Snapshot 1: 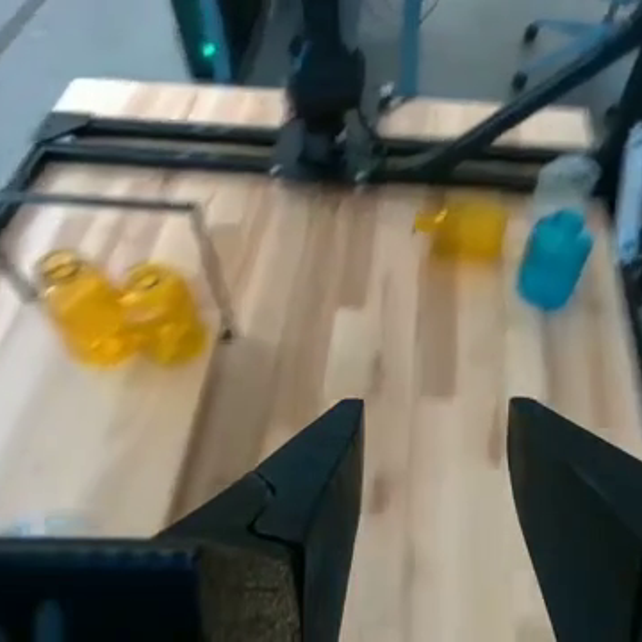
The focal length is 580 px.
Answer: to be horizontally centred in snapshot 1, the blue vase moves left.
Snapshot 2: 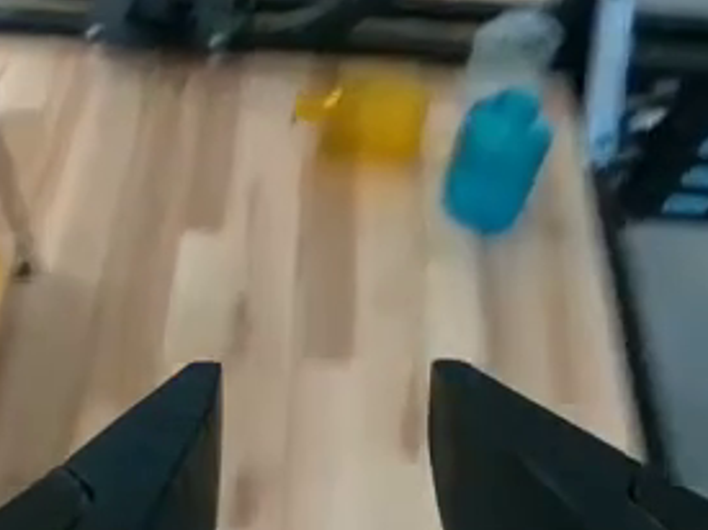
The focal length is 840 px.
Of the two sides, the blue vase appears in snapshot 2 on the right.
